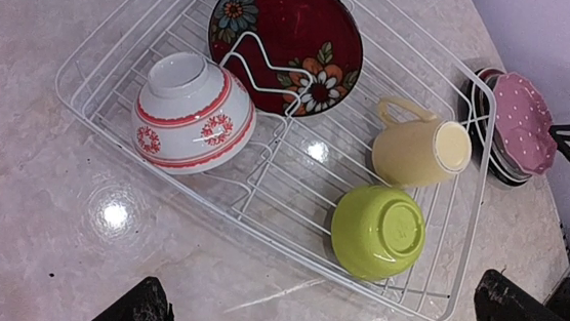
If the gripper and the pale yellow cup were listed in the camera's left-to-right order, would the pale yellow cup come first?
no

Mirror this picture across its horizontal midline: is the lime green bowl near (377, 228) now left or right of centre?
right

